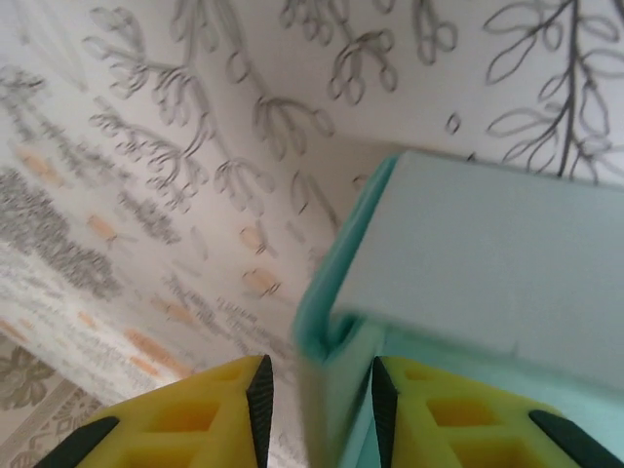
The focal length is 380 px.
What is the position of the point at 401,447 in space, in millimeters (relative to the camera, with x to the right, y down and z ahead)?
(15, 37, 66)

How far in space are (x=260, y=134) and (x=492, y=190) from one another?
48 millimetres

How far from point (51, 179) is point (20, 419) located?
395 millimetres

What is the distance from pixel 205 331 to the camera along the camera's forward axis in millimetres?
163

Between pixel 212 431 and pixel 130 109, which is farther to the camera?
pixel 130 109

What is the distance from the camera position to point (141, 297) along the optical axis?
0.553 feet

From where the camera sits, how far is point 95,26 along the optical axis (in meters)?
0.081

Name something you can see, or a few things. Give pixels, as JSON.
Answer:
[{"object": "box", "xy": [487, 264]}]

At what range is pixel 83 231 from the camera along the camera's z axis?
0.150 metres

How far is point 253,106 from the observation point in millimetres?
78

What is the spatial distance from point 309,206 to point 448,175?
1.35 inches

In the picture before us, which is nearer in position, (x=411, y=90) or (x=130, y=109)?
(x=411, y=90)

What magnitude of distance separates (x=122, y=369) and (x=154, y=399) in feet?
0.784

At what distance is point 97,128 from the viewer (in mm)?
104

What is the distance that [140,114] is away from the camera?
0.306 ft

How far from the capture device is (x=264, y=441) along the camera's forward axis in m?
0.086

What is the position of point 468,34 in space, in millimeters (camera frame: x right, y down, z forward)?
(22, -29, 54)

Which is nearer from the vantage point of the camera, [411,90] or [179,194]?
[411,90]
